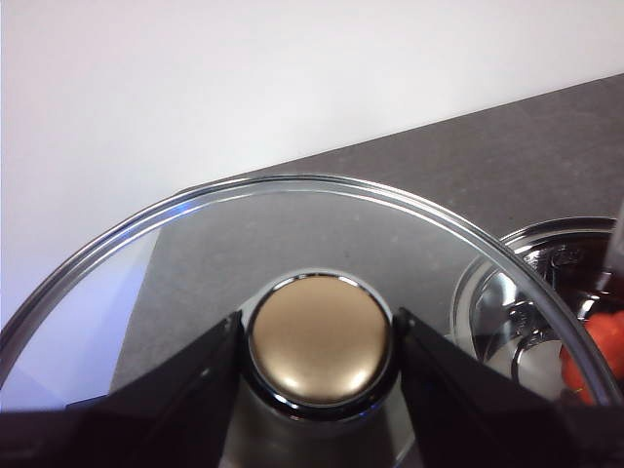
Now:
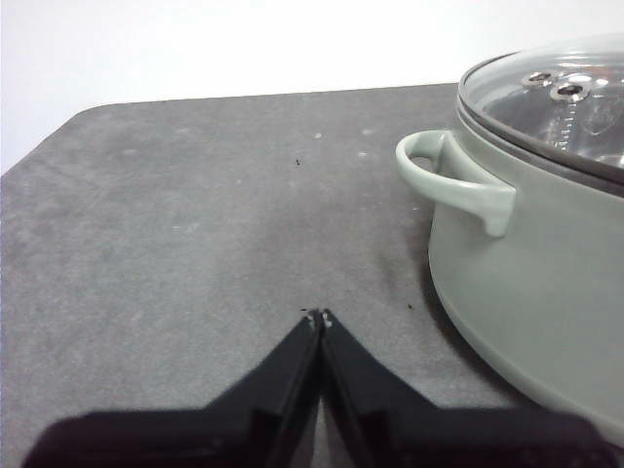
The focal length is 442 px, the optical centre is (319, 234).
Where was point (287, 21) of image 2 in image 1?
[315, 105]
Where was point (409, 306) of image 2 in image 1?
hidden
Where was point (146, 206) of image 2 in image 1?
hidden
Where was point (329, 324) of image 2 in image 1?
on the gripper
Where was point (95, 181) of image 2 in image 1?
[205, 296]
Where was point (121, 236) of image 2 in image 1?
hidden
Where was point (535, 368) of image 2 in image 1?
out of view
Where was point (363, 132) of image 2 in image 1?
hidden
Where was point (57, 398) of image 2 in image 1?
out of view
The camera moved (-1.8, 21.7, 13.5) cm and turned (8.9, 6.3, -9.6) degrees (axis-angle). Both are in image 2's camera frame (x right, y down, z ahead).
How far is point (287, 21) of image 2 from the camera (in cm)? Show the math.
Match in image 1: (315, 105)
Lens distortion: small
With the camera's turn undone = (315, 105) rotated by (-8.9, -6.3, 9.6) degrees = (283, 173)
Disparity in y = 173 - 21 = 152 px
Pixels from centre = 173 - 234 = -61 px
Depth = (focal length * move down - pixels from centre * move ahead) / disparity = (442 * 21.7 - (-61) * 13.5) / 152 = (9591.4 - (-823.5)) / 152 = 10414.9 / 152 = 68.5 cm
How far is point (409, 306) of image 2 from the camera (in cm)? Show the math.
Match in image 1: hidden, so can't triangulate
Estimated depth: about 30.2 cm
